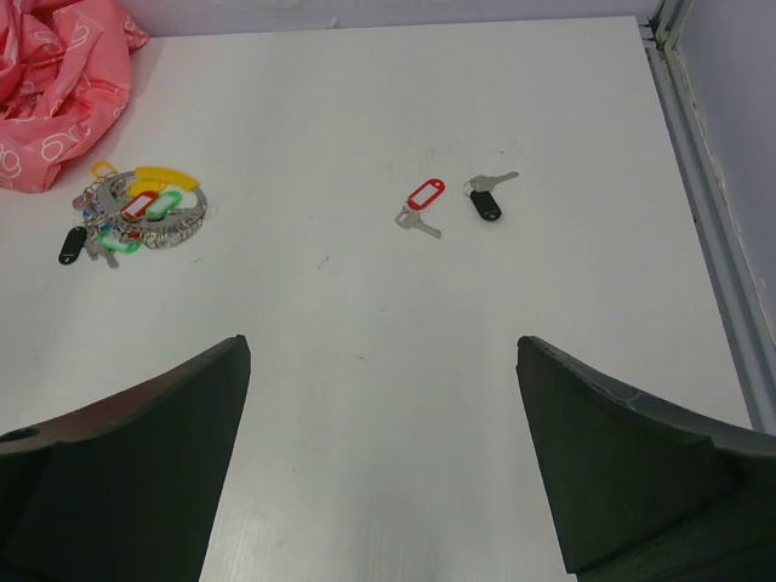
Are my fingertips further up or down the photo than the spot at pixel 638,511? Up.
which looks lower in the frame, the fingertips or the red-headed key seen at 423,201 The fingertips.
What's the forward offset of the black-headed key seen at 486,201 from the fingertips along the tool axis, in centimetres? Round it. 30 centimetres.
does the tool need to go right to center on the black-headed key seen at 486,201 Yes.
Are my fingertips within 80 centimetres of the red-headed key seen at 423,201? Yes.
